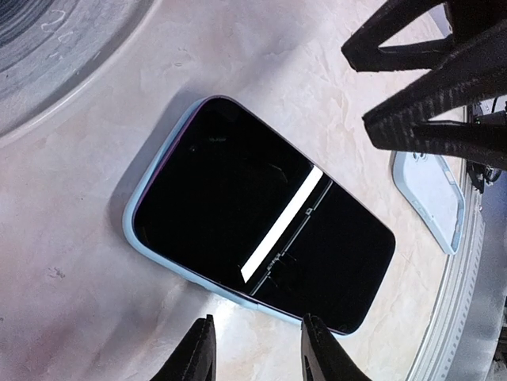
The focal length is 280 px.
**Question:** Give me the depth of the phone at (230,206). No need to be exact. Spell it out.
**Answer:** One hundred seventeen millimetres

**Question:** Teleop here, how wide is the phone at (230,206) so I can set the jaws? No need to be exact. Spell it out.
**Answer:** Seventy-seven millimetres

